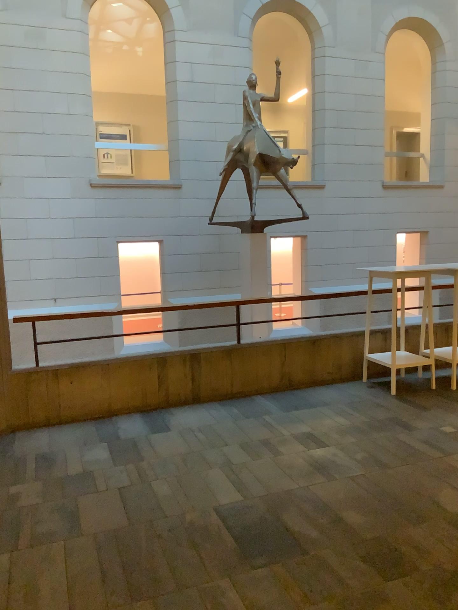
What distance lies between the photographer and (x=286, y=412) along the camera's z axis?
4.40 metres

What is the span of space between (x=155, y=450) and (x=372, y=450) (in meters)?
1.55

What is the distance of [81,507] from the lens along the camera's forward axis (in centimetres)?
292

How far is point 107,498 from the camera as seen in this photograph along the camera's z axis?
3.02 meters

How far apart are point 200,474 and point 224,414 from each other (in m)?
1.14

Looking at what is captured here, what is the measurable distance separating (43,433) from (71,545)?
1.67m

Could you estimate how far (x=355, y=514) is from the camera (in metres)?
2.76

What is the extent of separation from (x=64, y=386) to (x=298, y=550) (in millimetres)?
2585

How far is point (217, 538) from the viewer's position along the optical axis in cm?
257

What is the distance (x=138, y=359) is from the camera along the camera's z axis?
458 centimetres

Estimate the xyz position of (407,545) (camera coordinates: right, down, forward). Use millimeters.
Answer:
(880, 1211, 2480)

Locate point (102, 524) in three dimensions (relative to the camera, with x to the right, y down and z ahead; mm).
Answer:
(-678, 1223, 2742)

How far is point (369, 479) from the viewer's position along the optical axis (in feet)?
10.4

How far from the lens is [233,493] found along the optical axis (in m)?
3.03

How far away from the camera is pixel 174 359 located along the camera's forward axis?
15.5 feet

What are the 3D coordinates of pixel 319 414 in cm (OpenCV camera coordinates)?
(78, 99, 430)

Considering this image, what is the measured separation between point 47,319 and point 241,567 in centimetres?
272
